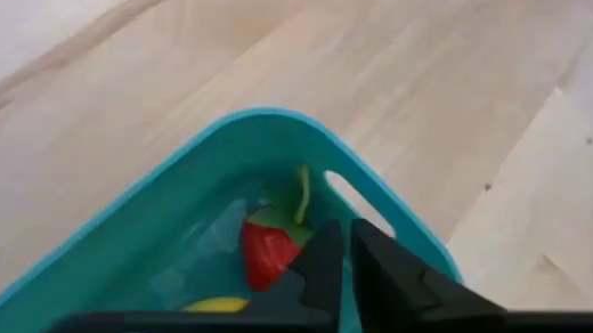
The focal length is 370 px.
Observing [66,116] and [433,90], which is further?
[433,90]

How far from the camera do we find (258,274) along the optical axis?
0.135 metres

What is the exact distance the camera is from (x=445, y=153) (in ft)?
0.645

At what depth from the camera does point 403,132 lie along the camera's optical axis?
195 mm

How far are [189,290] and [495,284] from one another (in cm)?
14.8

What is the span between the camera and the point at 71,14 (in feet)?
0.572

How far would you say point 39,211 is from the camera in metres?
0.151

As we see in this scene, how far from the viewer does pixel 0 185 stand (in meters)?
0.150

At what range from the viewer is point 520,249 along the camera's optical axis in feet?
0.627

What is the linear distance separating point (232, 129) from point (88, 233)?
50 mm

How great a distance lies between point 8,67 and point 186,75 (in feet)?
0.241

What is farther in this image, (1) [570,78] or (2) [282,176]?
(1) [570,78]

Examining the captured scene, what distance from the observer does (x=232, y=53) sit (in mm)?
186

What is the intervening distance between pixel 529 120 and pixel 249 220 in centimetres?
18.0

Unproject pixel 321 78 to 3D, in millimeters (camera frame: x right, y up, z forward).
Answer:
(13, 46, 193)

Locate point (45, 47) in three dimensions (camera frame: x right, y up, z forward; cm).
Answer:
(-11.2, 5.3, 16.8)

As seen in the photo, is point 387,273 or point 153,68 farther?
point 153,68

